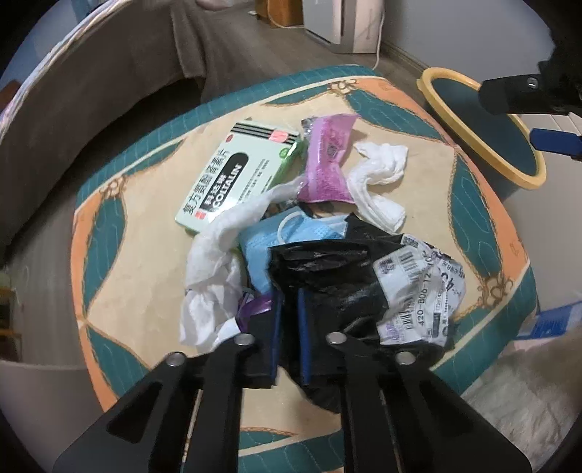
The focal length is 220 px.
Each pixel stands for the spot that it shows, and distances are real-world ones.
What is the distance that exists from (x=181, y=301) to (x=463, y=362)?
0.246m

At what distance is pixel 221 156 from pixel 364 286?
168 millimetres

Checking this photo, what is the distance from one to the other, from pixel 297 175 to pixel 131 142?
769mm

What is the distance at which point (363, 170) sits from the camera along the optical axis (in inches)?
7.31

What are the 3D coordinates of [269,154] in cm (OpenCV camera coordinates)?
(-2.0, -7.8, 19.2)

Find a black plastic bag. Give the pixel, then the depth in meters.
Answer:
(327, 284), 0.122 meters

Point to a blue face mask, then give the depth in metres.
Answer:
[291, 229], 0.156 metres

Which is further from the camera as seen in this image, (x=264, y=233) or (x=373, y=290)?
(x=264, y=233)

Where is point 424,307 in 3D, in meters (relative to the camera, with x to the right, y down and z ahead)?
(0.080, 0.040, 0.114)

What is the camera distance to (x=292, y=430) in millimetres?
124

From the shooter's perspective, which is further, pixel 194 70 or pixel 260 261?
pixel 194 70

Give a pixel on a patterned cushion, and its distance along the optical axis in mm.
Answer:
(145, 291), 173 mm

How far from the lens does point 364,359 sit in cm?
6.5

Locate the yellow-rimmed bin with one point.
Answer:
[483,120]

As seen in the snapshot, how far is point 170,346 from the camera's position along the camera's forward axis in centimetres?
15.4

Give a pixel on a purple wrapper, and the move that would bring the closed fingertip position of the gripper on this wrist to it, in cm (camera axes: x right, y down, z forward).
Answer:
(327, 163), offset (3.2, -10.2, 5.8)

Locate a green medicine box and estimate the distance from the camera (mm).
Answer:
[236, 178], 184 mm

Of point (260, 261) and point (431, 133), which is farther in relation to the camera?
point (431, 133)

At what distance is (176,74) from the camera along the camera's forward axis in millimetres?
446

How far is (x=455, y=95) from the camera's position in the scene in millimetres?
275

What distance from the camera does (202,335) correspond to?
134 millimetres

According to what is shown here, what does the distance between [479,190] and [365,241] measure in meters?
0.180

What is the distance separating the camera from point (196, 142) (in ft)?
0.745
